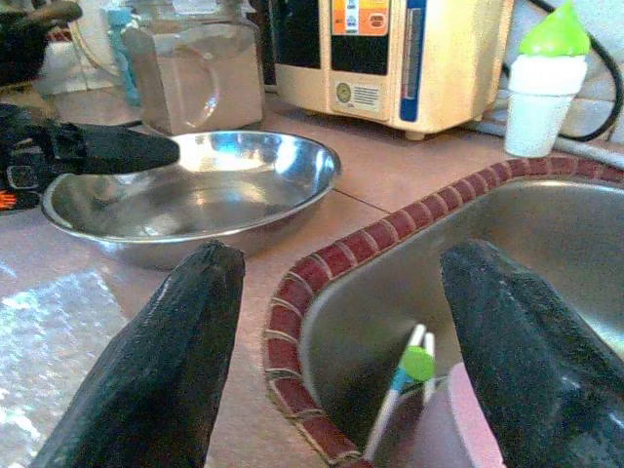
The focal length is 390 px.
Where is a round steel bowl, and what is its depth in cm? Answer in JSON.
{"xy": [241, 189], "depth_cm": 29.8}
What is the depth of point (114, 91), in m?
0.700
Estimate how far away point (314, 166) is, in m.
0.273
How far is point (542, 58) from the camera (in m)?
0.304
